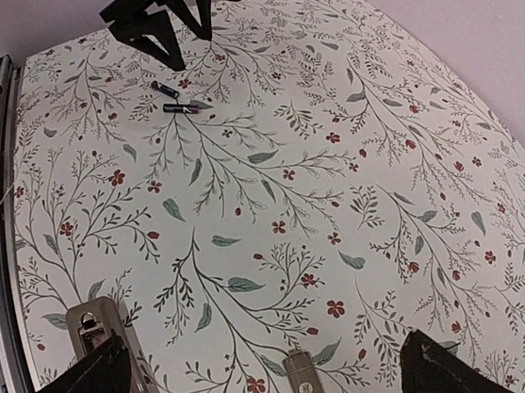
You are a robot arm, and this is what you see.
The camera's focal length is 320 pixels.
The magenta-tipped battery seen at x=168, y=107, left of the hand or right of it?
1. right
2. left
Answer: 2
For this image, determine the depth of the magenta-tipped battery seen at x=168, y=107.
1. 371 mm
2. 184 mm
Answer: 1
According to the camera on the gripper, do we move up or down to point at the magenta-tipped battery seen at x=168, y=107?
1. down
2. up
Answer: 2
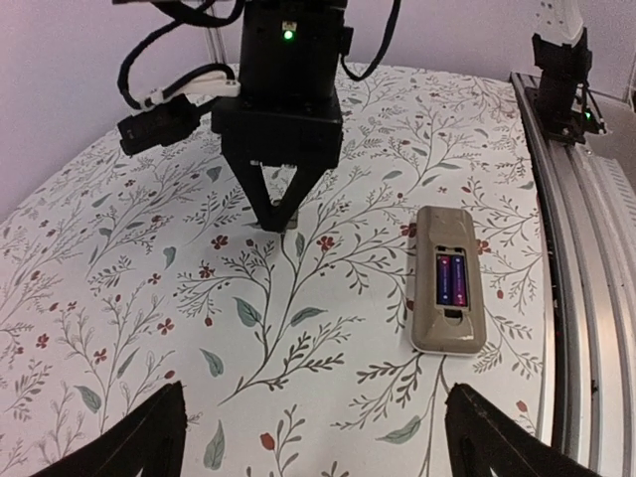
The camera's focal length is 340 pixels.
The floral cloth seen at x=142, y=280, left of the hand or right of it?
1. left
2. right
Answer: 1
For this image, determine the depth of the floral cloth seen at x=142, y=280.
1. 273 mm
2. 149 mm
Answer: 1
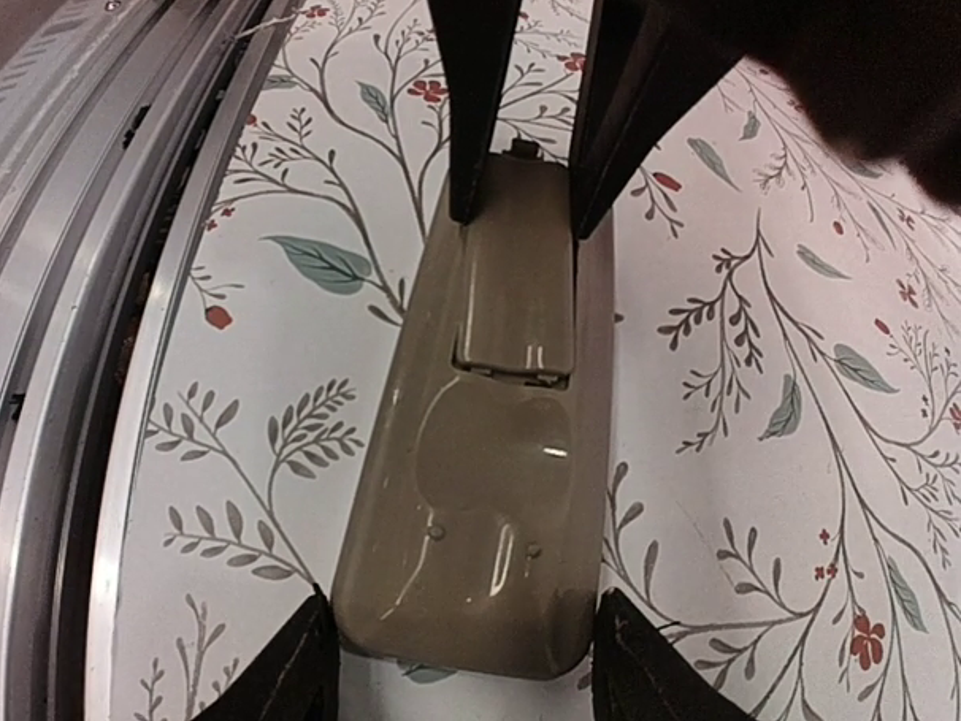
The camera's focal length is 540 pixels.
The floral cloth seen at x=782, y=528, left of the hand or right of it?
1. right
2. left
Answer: 1
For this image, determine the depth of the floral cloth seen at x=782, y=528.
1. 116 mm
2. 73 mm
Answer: 1
